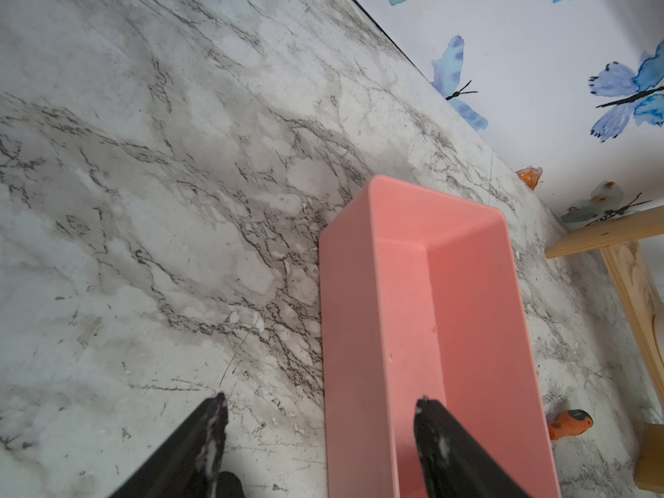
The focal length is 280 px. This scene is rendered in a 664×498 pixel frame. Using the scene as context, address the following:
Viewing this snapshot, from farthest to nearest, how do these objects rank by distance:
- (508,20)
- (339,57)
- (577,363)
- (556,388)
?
(577,363)
(556,388)
(508,20)
(339,57)

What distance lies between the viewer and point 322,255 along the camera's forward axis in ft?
0.763

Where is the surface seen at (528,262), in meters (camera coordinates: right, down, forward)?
(0.295, 0.020, 0.437)

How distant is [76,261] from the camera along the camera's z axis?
6.10 inches

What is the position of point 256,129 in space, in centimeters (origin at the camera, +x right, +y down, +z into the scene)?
(-6.5, -9.6, 23.8)

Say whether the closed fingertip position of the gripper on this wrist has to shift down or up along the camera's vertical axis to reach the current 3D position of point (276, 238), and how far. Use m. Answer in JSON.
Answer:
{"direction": "up", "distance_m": 0.060}

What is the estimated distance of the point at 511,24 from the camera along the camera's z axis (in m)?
0.356

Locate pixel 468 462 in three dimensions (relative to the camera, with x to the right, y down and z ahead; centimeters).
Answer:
(3.2, 4.7, 6.7)

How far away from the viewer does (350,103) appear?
0.308m

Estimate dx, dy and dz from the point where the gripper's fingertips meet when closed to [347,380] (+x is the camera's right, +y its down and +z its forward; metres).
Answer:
(0.014, 0.031, 0.092)

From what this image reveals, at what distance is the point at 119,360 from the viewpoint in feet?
0.509

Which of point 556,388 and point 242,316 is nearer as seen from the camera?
point 242,316

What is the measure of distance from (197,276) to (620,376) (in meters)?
0.721

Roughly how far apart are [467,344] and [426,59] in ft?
1.192

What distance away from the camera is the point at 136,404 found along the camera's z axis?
0.155m

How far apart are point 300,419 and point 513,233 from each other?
0.400 metres

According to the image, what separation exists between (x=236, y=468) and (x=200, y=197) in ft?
0.565

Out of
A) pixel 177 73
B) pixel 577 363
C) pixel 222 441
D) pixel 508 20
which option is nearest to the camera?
pixel 222 441

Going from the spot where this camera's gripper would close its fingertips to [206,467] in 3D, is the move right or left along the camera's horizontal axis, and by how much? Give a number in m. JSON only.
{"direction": "left", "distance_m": 0.033}

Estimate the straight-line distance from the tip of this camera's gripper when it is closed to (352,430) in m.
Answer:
0.101

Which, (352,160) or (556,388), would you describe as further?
(556,388)

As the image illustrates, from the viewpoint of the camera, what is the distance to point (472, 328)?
0.264 metres

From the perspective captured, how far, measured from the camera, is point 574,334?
0.462 metres

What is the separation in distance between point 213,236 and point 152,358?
0.082 metres

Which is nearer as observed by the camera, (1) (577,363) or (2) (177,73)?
(2) (177,73)

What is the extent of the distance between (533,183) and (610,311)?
295 mm

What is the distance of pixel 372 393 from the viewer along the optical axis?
16.4 centimetres
